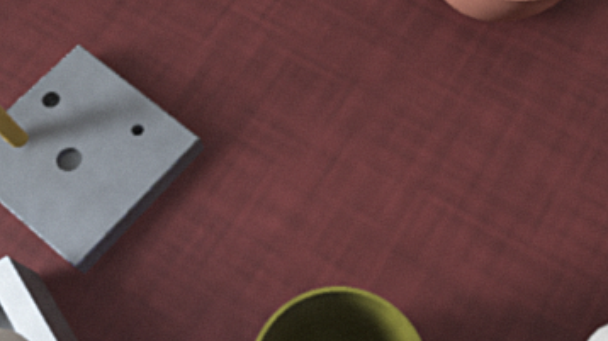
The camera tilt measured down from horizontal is 67°.
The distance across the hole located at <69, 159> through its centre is 0.009 meters.
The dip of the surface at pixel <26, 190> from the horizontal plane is 0°.
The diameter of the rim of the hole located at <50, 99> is 0.006 meters.
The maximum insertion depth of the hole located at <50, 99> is 0.006 meters.
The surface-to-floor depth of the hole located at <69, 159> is 0.004 meters.
